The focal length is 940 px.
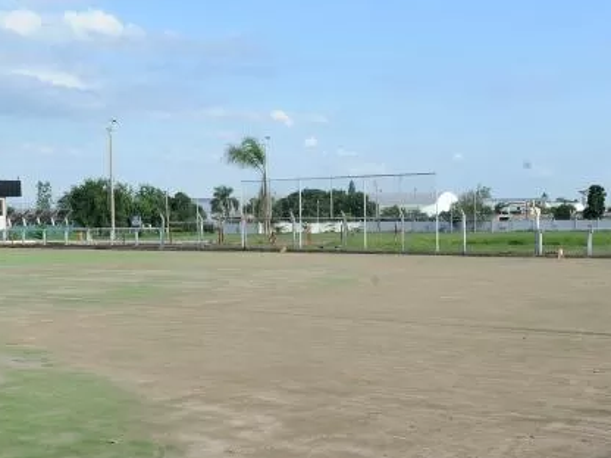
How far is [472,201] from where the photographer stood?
58752mm

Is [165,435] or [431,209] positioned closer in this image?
[165,435]

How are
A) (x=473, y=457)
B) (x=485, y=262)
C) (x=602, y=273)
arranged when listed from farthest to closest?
(x=485, y=262), (x=602, y=273), (x=473, y=457)

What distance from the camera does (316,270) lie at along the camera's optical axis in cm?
2959

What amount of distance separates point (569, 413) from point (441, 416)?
1118 mm

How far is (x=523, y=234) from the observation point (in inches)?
2128

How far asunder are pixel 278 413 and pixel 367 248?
3442 cm

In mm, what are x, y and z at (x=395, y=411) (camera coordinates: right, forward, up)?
(803, 8255, -1626)

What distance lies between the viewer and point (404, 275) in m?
27.2

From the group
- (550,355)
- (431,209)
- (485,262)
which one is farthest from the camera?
(431,209)

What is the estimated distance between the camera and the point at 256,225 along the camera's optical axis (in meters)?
51.1

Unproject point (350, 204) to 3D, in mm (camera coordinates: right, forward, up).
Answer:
(2355, 49587, 1229)

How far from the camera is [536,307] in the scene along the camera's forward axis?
17.2 metres

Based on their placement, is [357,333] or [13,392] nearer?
[13,392]

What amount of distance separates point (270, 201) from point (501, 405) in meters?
42.5

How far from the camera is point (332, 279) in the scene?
25.5m

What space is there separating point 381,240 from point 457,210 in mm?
12174

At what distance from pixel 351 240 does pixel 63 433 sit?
41.1 m

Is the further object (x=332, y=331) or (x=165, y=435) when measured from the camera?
(x=332, y=331)

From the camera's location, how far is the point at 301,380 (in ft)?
32.2

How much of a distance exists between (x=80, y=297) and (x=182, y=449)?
13874 mm

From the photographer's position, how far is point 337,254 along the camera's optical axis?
4127 centimetres

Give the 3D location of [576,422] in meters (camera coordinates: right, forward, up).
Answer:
(2.26, 7.74, -1.61)
